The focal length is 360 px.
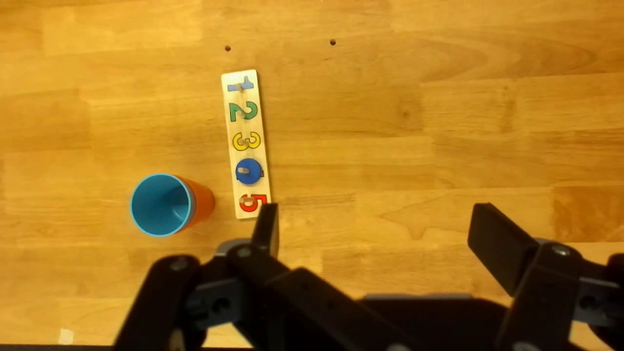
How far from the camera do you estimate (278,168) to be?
0.530 metres

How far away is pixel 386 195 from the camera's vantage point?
509 millimetres

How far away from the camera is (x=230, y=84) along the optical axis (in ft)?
1.771

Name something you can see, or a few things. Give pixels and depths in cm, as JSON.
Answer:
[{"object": "wooden number board", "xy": [247, 141], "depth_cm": 53.0}, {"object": "blue disc", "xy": [249, 171], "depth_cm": 51.9}]

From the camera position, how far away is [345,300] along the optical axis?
0.086 metres

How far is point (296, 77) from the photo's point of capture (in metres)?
0.532

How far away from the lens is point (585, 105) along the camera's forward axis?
0.482m

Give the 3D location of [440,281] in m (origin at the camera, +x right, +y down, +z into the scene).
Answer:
(0.177, 0.145, 0.496)

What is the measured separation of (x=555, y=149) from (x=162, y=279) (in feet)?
1.767

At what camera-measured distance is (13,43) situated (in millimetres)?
595

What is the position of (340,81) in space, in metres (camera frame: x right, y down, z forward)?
(0.040, -0.141, 0.524)

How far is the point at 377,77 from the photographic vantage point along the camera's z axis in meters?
0.517

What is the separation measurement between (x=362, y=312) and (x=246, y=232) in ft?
1.539

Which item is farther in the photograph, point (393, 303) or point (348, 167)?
point (348, 167)

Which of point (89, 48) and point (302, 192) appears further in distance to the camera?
point (89, 48)

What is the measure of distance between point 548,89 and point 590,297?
18.48 inches

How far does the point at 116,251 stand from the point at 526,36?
0.678 m

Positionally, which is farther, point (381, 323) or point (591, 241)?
point (591, 241)
